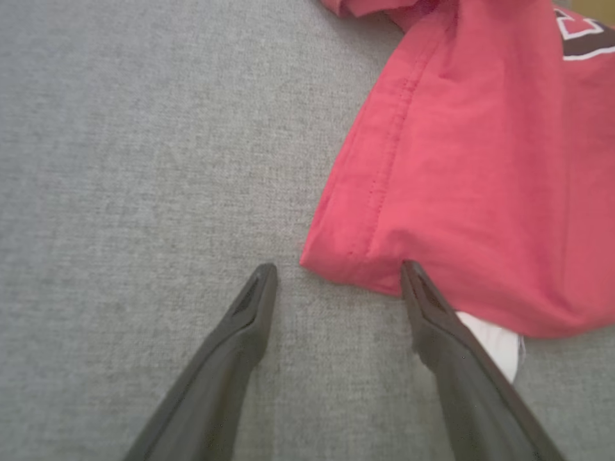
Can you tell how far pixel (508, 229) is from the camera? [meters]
about 0.109 m
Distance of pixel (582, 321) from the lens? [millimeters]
about 96 mm
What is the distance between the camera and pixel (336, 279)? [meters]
about 0.103 m
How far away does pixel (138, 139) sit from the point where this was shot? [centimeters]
about 11.8 cm
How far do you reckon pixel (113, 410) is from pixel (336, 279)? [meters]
about 0.071 m
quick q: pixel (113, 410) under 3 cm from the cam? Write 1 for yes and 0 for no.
0
